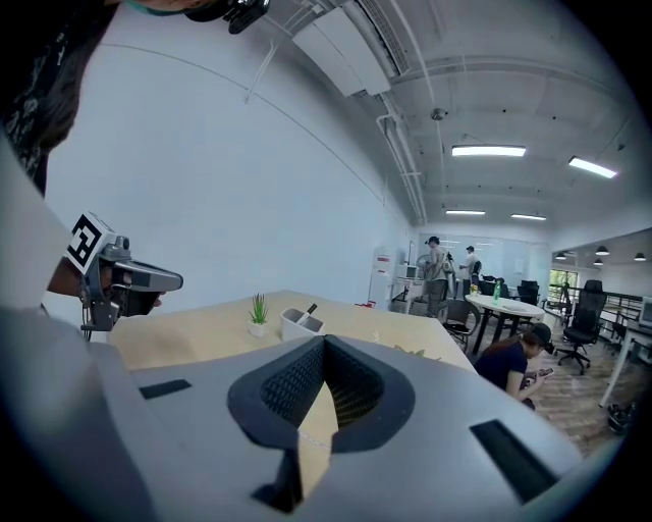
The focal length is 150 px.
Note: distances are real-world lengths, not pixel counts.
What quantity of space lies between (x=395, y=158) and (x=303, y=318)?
2.868 m

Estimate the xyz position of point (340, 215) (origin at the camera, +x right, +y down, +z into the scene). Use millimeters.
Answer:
(186, -506, 1700)

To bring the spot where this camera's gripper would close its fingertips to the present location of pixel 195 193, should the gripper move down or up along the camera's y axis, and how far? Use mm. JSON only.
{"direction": "up", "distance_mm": 407}

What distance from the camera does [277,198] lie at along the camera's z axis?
3.439 ft

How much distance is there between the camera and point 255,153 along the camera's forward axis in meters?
0.859

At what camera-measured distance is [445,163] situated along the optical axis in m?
2.838

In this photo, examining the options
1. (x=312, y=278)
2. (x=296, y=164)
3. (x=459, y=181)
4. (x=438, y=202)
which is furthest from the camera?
(x=438, y=202)

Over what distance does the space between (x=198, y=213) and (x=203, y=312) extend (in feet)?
1.690

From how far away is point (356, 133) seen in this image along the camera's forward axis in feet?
6.111

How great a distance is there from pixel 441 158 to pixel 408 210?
2577mm

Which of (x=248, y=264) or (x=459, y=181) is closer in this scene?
(x=248, y=264)

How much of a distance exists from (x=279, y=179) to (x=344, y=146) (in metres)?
1.199

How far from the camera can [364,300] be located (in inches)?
96.85

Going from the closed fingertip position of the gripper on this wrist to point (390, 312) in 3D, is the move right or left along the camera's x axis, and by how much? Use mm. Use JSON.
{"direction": "right", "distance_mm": 387}

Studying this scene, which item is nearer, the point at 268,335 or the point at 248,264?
the point at 268,335

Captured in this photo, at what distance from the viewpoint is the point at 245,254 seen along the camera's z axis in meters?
0.905

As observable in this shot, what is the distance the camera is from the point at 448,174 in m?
3.185

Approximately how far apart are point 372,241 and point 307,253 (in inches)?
59.24

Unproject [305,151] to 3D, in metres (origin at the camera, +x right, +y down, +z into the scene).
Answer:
(-0.170, -0.965, 1.193)

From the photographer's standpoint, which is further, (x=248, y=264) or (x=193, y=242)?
(x=248, y=264)

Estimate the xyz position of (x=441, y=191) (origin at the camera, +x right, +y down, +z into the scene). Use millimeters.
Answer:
(3645, -2149, 3864)

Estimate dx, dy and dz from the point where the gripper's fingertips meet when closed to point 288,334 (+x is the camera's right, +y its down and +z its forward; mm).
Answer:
(-98, 167, 314)

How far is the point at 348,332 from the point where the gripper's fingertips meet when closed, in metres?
0.501

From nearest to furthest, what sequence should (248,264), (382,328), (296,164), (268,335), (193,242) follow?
1. (268,335)
2. (382,328)
3. (193,242)
4. (248,264)
5. (296,164)

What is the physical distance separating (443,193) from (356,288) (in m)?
4.154

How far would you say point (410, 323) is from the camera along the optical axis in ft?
2.174

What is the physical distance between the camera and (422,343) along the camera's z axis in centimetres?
47.4
